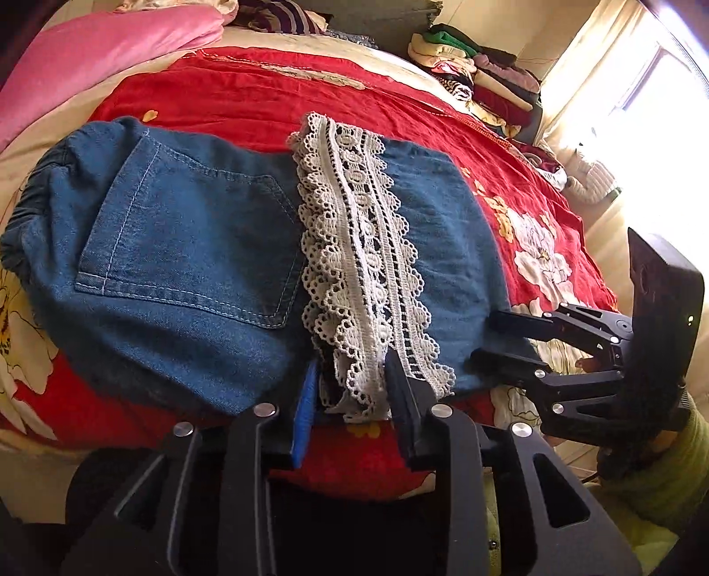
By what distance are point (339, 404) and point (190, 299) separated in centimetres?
7.3

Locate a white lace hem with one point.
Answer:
(355,247)

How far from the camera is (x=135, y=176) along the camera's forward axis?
3.56 inches

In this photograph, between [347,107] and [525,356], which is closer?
[525,356]

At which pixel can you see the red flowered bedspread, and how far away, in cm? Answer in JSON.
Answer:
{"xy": [275, 92], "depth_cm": 25.2}

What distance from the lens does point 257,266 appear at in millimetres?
128

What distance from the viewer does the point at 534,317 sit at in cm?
17.2

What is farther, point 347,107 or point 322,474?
point 347,107

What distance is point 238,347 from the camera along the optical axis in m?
0.100

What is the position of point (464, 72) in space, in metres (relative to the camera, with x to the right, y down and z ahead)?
(0.702, -1.379, 1.179)

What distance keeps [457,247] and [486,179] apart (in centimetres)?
25.8

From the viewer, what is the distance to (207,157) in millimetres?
141

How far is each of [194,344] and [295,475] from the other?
7.9cm

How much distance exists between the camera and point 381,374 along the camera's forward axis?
0.363ft

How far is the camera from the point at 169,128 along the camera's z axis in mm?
178

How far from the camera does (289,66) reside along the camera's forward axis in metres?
0.377

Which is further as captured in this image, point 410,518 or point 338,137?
point 338,137

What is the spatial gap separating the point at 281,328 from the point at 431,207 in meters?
0.138

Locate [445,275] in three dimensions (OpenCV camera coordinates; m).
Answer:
(0.062, -0.011, 0.175)

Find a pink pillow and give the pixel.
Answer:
[102,49]
